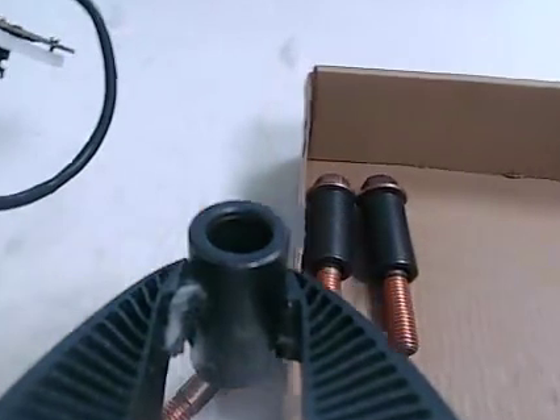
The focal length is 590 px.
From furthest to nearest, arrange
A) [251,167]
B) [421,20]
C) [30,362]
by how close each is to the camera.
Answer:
[421,20] → [251,167] → [30,362]

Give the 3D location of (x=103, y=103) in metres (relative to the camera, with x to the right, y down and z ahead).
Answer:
(-0.090, -0.054, 0.296)

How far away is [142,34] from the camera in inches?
13.58

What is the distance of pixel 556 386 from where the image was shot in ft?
0.708

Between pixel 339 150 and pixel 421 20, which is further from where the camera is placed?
pixel 421 20

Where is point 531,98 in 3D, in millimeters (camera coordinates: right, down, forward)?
(104, -46, 249)

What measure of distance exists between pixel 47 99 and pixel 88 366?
0.800 ft

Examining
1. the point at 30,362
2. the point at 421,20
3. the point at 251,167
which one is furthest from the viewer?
the point at 421,20

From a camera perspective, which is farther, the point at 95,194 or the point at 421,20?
the point at 421,20

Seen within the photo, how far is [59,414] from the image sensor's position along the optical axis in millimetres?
87

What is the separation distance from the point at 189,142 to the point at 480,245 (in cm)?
14.1

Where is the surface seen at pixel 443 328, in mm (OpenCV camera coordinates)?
(61, 44, 228)

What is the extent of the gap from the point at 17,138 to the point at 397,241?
18.9cm

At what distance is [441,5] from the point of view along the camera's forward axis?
0.376 m

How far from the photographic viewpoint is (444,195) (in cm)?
27.1

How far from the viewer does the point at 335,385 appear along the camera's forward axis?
0.096 meters

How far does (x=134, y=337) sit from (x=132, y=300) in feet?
0.034

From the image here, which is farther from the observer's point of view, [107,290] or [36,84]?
[36,84]

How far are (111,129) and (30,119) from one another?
0.043 metres

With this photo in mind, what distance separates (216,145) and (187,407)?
129 mm

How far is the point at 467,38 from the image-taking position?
0.352m

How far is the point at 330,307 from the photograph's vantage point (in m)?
0.114

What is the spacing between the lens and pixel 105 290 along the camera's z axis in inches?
9.19
